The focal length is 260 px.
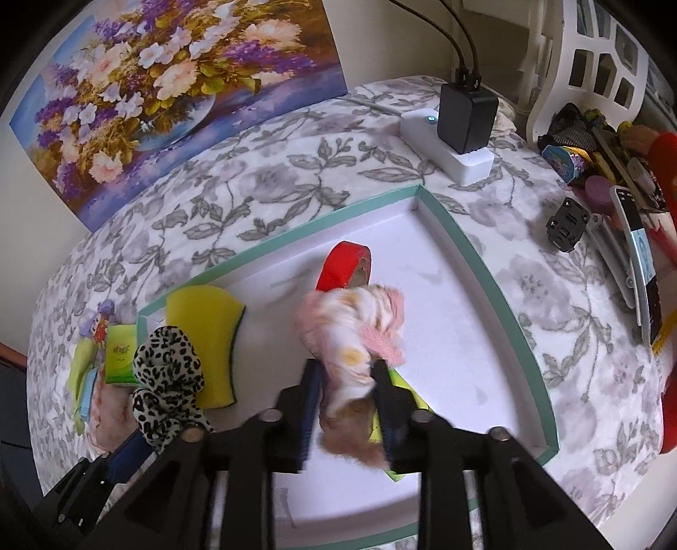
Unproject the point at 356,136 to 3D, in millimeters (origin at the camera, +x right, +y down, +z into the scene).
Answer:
(17, -193, 268)

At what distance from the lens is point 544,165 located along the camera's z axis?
0.734ft

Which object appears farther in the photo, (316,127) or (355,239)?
(316,127)

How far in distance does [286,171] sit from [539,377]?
312 millimetres

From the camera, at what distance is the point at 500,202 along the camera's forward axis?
0.698ft

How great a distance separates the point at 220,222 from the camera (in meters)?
0.261

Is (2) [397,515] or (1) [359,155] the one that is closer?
(2) [397,515]

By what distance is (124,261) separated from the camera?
0.271 meters

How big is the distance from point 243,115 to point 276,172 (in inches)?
6.78

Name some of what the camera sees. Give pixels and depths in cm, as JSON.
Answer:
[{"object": "yellow sponge", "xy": [203, 334], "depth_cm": 17.5}, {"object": "leopard-print cloth", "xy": [167, 372], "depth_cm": 12.8}, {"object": "red tape roll", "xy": [344, 266], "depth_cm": 14.9}, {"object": "blurred pink floral cloth", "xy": [350, 334], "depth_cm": 11.7}, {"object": "white power strip", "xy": [465, 165], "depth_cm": 20.4}, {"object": "black charger", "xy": [465, 114], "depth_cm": 16.4}]

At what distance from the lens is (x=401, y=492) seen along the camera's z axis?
0.139 metres

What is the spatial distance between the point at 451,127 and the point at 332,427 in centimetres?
25.7

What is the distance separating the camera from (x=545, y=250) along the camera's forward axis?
0.611ft

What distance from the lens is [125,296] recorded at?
25.5 cm

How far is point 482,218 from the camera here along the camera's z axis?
0.209 meters

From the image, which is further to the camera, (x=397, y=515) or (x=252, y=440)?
(x=397, y=515)

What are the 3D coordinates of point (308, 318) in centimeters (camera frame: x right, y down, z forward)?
(-1.7, 1.0, 12.5)

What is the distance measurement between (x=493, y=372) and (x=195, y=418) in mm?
209
